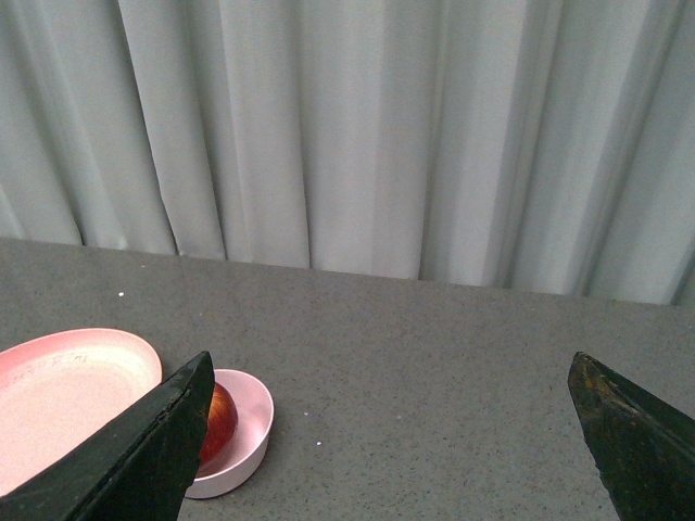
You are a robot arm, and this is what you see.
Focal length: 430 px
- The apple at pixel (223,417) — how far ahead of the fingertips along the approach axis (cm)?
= 17.8
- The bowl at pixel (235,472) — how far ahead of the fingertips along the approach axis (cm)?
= 14.8
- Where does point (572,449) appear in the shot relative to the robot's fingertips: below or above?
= below
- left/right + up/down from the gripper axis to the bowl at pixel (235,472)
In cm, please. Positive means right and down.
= -10.3, +25.9
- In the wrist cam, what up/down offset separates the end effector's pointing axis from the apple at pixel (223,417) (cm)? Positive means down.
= +22.7
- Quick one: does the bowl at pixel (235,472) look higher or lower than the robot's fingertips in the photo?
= lower
